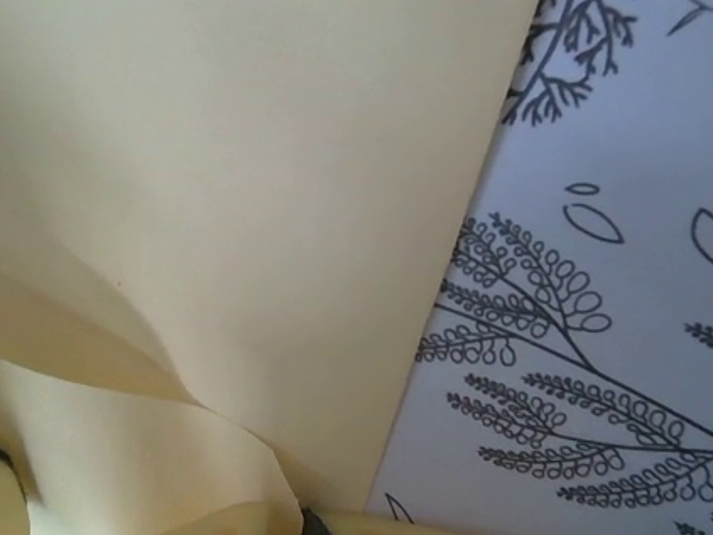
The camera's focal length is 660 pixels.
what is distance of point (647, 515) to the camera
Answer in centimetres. 7.2 cm.
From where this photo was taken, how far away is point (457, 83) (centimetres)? 6.7 cm.
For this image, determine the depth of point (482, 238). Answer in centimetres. 7.1 cm.
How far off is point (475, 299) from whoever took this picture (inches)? 2.9 in.
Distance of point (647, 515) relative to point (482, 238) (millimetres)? 35 mm.
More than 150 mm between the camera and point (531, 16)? No.
